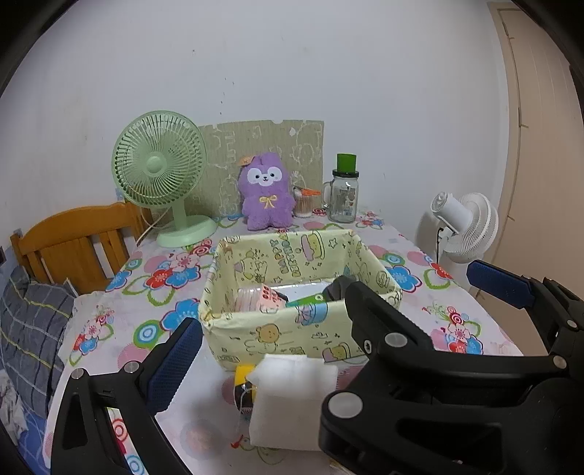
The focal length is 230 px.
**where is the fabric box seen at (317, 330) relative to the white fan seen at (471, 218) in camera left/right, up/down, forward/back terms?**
left 0.614m, down 0.201m and back 0.414m

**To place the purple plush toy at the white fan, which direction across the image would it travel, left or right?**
right

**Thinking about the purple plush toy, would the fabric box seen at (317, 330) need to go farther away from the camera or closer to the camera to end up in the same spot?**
farther

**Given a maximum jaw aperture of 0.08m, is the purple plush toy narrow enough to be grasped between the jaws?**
no

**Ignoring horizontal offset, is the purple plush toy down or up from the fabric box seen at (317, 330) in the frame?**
up

